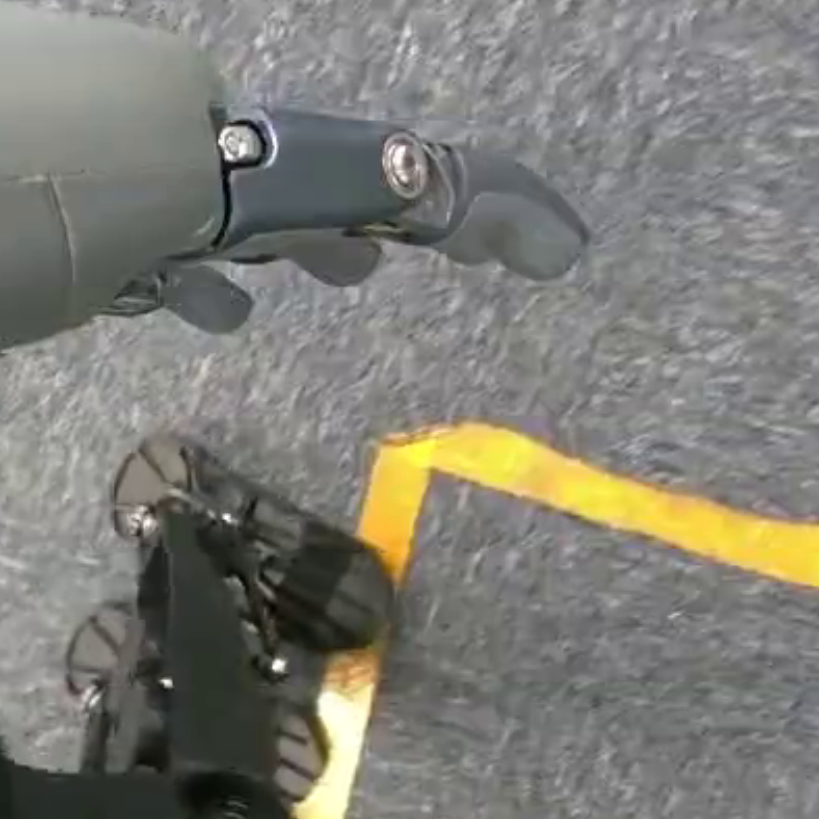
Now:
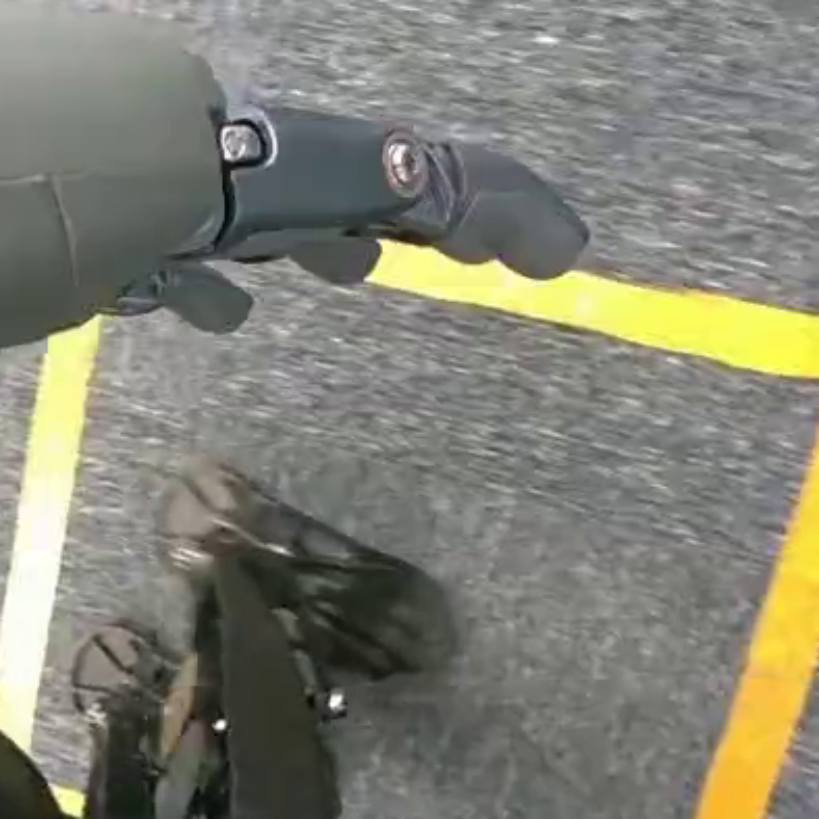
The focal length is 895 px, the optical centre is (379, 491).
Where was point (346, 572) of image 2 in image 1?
[295, 544]
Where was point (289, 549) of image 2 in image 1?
[240, 519]
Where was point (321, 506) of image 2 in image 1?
[275, 478]
